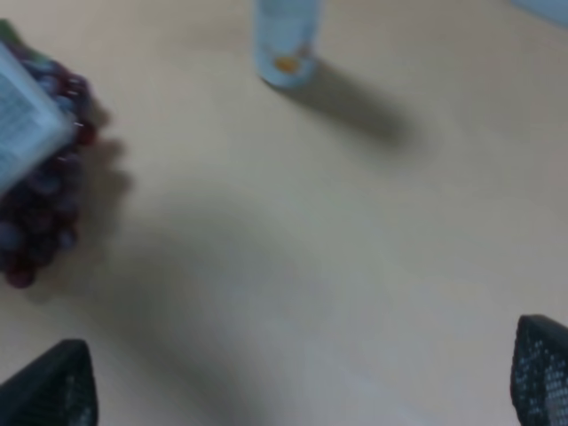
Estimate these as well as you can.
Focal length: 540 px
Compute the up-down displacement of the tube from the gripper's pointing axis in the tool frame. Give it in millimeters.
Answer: 37 mm up
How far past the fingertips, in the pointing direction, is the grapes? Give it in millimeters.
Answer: About 220 mm
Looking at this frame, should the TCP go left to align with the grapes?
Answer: Yes
